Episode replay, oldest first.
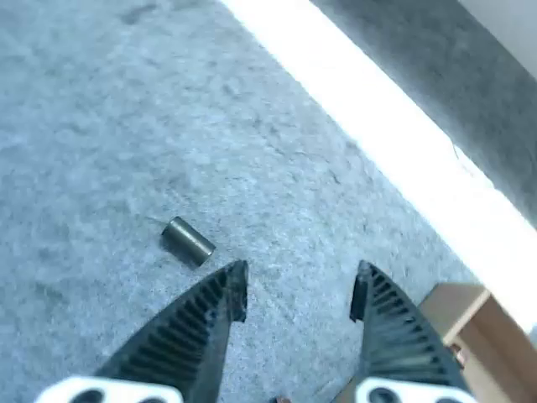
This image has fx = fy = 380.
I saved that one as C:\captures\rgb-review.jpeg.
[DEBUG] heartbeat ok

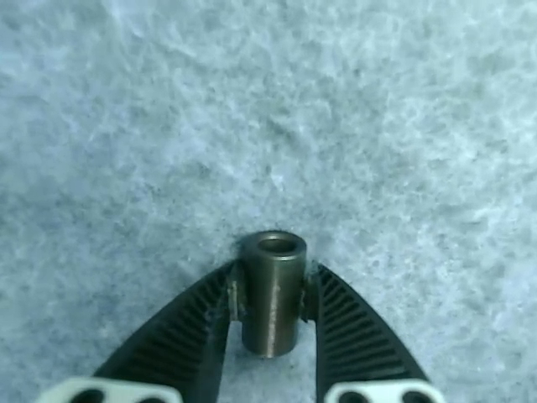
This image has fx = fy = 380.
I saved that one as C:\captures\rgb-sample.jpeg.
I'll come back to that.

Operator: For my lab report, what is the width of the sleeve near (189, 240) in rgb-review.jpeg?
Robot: 15 millimeters.
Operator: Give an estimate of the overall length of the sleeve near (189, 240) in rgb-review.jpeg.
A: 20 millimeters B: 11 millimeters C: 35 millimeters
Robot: C
